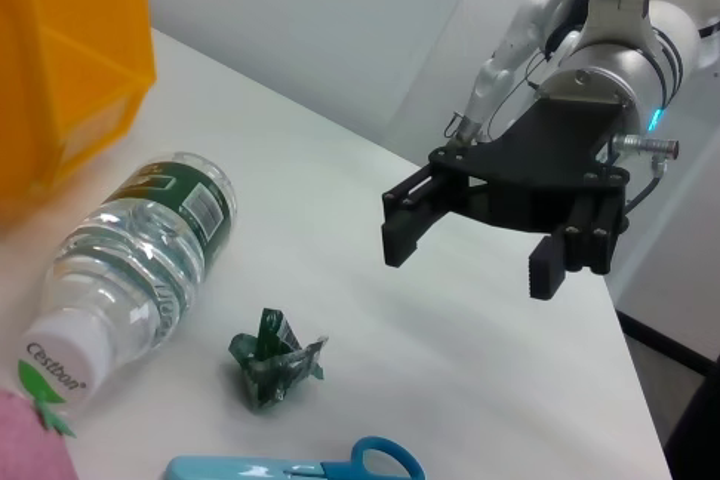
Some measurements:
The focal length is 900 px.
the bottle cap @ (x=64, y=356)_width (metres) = 0.032
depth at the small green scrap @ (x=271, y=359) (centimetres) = 39.8
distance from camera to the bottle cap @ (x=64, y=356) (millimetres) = 309
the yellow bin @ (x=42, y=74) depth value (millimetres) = 394
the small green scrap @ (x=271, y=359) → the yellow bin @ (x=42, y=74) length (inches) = 6.3
